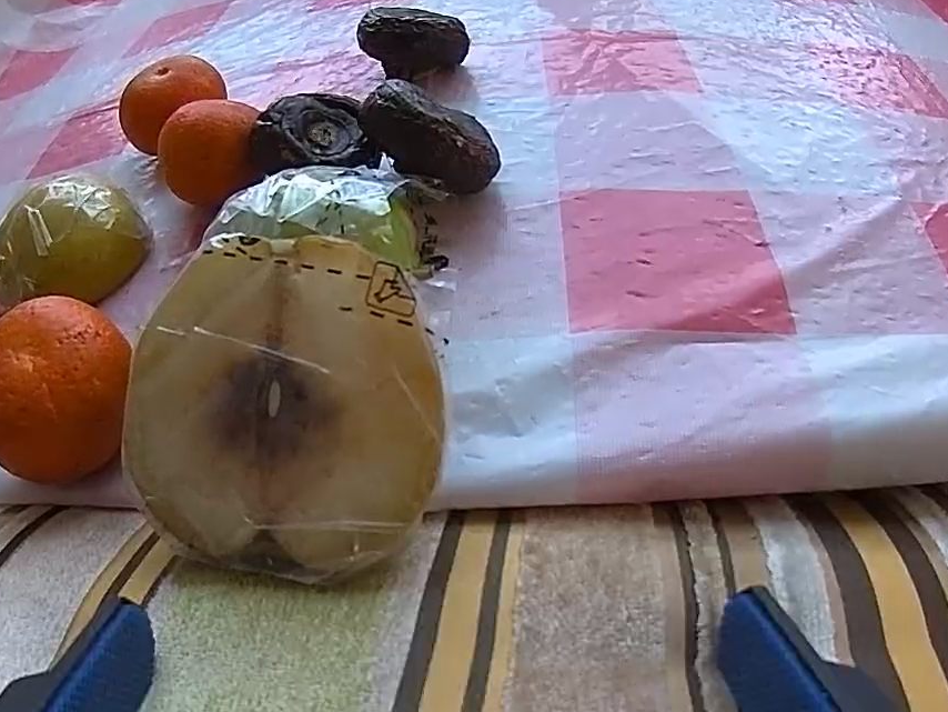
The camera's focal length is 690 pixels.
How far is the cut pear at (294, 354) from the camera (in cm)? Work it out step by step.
Physical span ~ 6.0 cm
Endpoints: (264, 567), (312, 235)
Span in the image = sqrt((312 - 264)**2 + (567 - 235)**2) = 335 px
Depth = focal length * physical span / span in the image = 690 * 6.0 / 335 = 12.4 cm
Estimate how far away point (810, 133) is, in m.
0.192
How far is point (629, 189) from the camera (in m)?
0.185
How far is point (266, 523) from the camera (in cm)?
11.8
